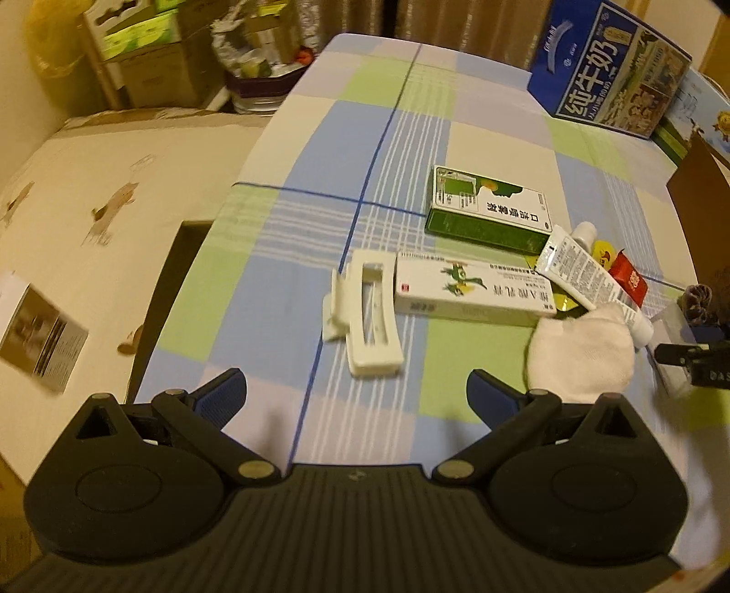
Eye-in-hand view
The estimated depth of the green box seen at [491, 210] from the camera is 26.4 cm.
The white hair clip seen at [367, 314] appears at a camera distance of 22.6 cm.
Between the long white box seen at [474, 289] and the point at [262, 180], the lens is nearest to the long white box seen at [474, 289].
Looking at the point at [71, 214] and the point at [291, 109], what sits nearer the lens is the point at [291, 109].
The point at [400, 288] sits 23.1 cm from the camera.
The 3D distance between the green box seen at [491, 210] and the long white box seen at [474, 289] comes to 7.9 cm.
